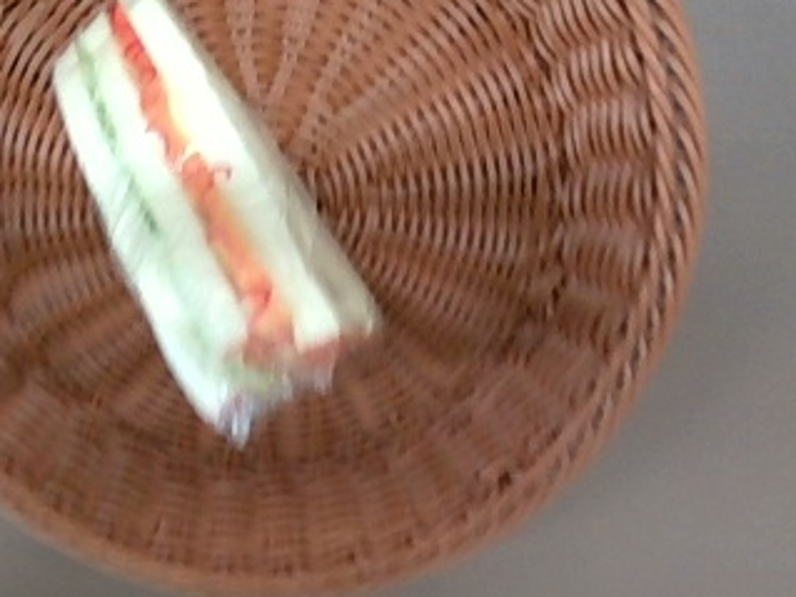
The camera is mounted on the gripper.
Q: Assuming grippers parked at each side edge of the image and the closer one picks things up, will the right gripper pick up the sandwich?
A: no
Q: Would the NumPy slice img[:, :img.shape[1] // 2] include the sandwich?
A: yes
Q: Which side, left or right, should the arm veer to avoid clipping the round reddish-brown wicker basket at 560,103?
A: left
